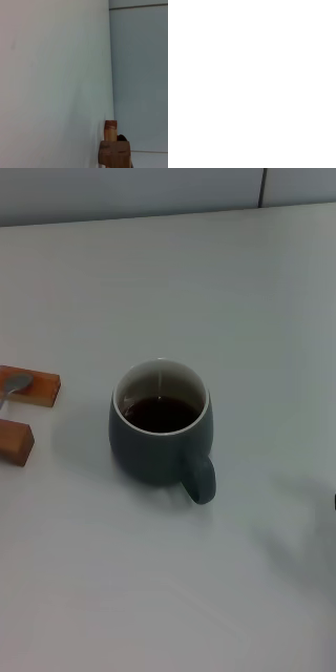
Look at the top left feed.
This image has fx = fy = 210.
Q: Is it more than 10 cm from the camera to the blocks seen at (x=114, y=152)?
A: Yes
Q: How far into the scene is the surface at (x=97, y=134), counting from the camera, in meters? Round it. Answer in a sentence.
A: The surface at (x=97, y=134) appears at a camera distance of 0.21 m.
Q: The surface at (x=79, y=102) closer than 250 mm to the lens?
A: Yes
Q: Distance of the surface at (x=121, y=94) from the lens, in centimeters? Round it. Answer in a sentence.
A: The surface at (x=121, y=94) lies at roughly 53 cm from the camera.
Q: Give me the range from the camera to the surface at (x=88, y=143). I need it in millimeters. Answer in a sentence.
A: The distance from the camera to the surface at (x=88, y=143) is 153 mm.
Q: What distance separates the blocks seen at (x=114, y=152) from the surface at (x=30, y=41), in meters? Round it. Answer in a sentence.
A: The distance separating the blocks seen at (x=114, y=152) and the surface at (x=30, y=41) is roughly 0.16 m.
